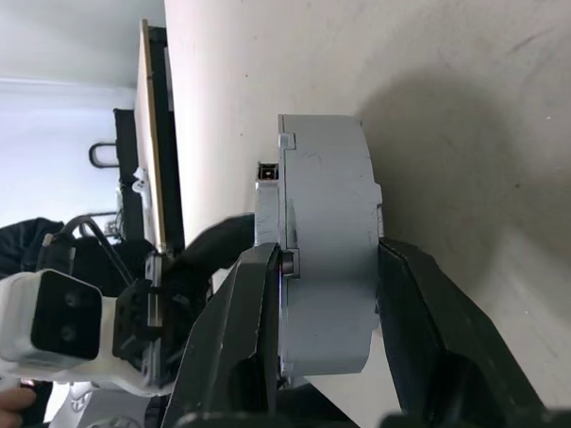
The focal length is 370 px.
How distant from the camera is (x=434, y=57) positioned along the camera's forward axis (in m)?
0.114

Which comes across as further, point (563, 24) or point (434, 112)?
point (434, 112)

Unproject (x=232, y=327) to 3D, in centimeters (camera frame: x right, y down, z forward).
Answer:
(-0.9, 2.0, 6.5)

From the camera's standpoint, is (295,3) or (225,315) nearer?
(225,315)

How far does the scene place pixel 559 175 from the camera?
0.085m

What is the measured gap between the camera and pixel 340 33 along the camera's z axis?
0.161 metres

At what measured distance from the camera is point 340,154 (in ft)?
0.338

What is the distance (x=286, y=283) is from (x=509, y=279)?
0.061 m

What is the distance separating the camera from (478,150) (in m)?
0.103

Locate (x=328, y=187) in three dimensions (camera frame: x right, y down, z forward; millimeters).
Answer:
(12, -7, 98)

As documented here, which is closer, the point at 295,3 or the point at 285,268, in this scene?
the point at 285,268

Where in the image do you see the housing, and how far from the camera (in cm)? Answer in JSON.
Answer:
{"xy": [329, 260], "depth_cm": 9.3}

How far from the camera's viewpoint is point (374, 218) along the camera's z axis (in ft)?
0.311

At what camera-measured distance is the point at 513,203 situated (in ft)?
0.315

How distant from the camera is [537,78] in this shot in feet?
0.286

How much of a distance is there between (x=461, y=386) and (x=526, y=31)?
83mm

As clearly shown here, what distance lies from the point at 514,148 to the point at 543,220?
0.019 m
